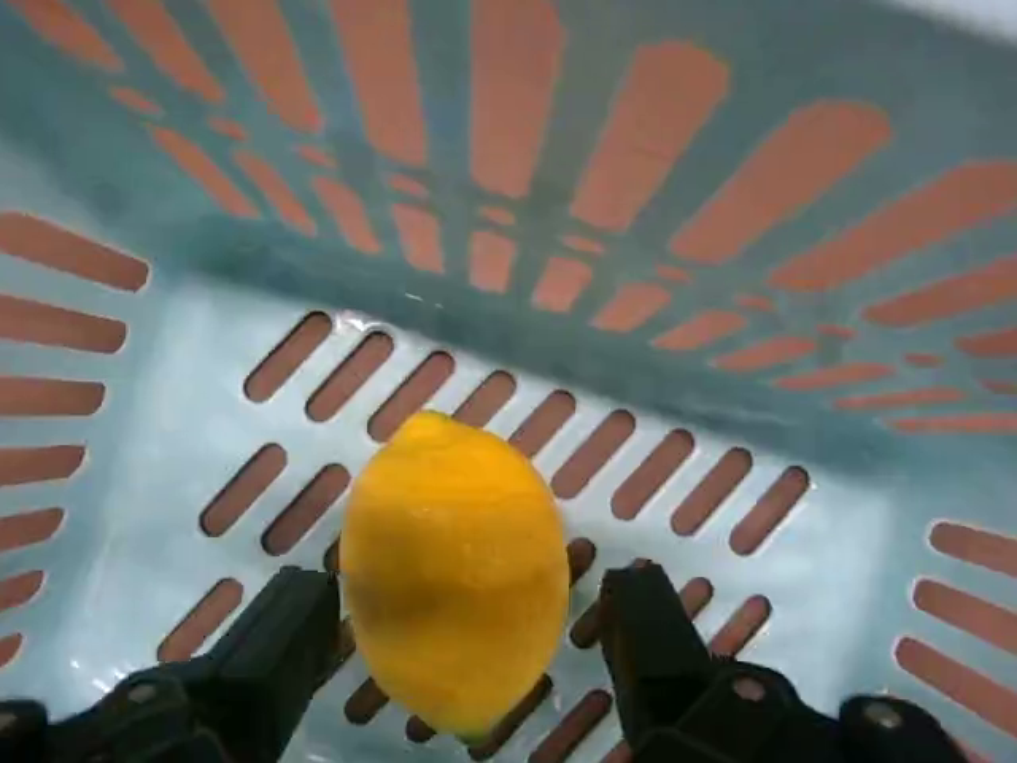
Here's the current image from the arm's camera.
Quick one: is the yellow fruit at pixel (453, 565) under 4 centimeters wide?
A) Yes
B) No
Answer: B
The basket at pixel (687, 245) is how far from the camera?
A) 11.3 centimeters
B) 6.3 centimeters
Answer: A
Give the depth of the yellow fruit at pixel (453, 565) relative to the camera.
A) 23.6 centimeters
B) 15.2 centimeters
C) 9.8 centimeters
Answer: B
